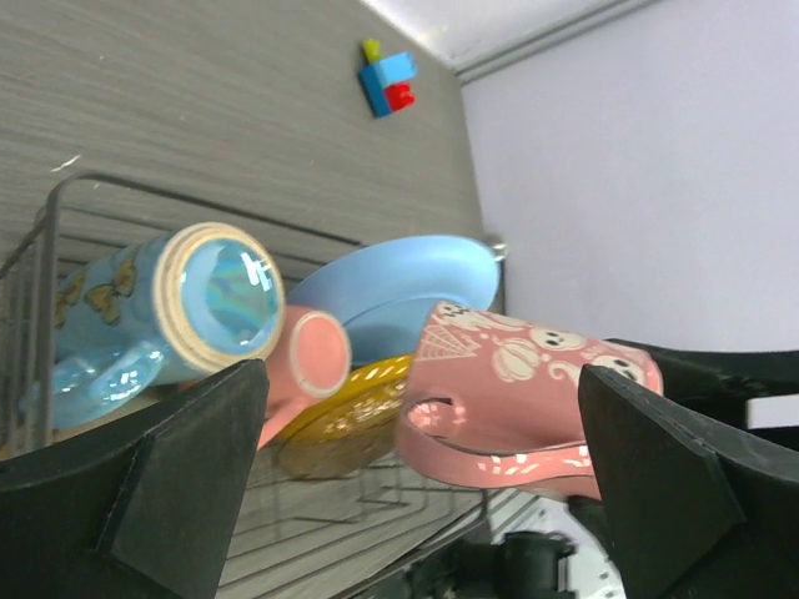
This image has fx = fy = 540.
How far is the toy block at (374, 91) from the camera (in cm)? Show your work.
True size ~ 6.4 cm
Opposite edges: (365, 66), (384, 115)
Apparent size = sqrt((384 - 365)**2 + (115 - 66)**2) = 53 px
Distance from the camera = focal length * true size / apparent size = 540 * 6.4 / 53 = 65.2 cm
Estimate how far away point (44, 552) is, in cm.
6.3
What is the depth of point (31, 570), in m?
0.062
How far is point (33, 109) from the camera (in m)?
0.351
